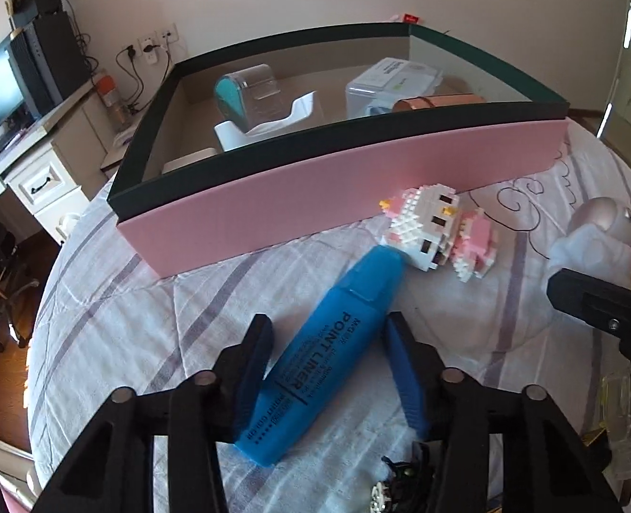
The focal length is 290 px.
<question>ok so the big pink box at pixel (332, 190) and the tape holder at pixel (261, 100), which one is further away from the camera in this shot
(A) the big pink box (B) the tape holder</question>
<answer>(B)</answer>
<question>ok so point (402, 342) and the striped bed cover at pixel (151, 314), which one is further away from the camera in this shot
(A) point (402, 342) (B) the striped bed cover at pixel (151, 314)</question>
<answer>(B)</answer>
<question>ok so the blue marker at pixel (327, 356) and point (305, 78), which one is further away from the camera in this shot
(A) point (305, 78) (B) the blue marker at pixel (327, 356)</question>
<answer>(A)</answer>
